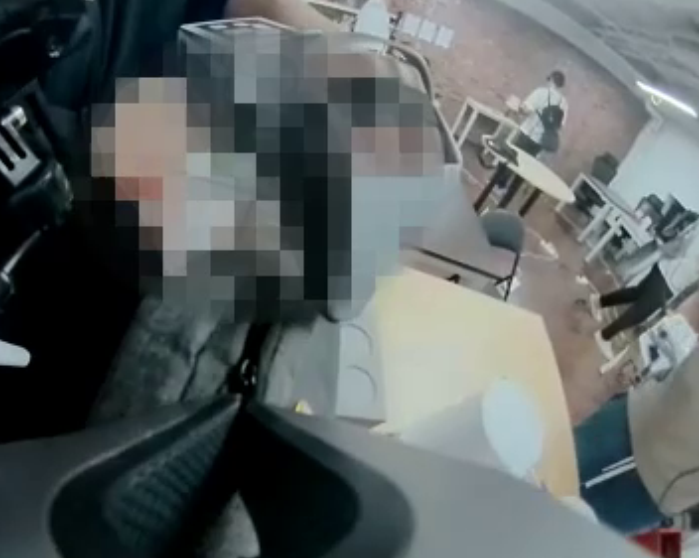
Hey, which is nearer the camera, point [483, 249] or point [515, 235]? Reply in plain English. Point [483, 249] is the nearer one.
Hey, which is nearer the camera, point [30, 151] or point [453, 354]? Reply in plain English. Point [30, 151] is the nearer one.
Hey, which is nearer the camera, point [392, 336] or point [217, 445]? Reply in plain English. Point [217, 445] is the nearer one.
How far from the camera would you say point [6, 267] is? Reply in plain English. Approximately 6.7 cm.
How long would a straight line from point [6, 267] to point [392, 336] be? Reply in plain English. I get 76.4 cm.
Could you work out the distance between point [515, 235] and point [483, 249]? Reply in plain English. ~45.6 cm
